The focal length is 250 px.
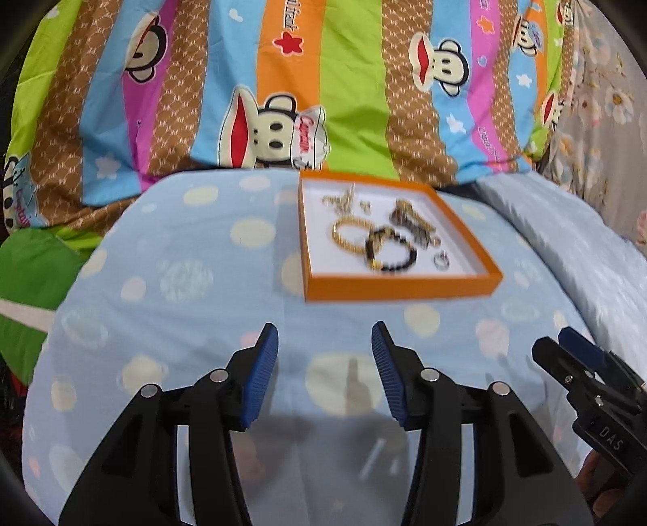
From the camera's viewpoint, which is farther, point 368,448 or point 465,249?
point 465,249

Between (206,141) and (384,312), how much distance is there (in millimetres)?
429

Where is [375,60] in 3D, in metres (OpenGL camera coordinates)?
(0.117, 0.451, -0.413)

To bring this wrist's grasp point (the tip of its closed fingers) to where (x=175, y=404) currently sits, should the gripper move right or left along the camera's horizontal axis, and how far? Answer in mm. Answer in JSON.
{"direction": "left", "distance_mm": 51}

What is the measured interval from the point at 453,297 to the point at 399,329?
0.08 m

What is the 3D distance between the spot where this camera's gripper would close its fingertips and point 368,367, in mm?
62

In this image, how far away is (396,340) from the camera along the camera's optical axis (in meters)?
0.18

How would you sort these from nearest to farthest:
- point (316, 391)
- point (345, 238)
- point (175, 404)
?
1. point (175, 404)
2. point (316, 391)
3. point (345, 238)

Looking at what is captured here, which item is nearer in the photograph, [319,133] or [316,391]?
[316,391]

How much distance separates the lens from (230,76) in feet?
1.12

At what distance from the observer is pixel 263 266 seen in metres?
0.23

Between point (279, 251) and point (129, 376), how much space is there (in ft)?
0.58

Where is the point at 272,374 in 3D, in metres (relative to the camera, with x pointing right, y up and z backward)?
(-0.034, -0.075, -0.153)

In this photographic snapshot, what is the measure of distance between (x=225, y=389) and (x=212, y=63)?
542 mm

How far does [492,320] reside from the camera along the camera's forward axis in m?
0.21

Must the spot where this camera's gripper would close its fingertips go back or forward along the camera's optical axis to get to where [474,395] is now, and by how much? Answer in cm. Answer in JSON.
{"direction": "back", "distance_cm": 6.3}

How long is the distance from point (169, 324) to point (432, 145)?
1.827 feet

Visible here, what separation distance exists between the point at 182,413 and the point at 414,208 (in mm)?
368

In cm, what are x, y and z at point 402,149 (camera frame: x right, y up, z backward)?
(16.4, 23.3, -46.1)

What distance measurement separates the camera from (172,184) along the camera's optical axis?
1.073 feet

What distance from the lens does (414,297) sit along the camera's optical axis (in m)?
0.21

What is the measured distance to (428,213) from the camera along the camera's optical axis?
0.35 m

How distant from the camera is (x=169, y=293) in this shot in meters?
0.19

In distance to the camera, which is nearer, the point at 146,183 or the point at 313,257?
the point at 313,257

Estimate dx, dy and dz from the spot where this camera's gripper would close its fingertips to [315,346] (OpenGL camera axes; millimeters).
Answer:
(-6, -26, -42)

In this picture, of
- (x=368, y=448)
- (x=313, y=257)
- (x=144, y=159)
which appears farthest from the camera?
(x=144, y=159)

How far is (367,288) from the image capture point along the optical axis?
19.5 cm
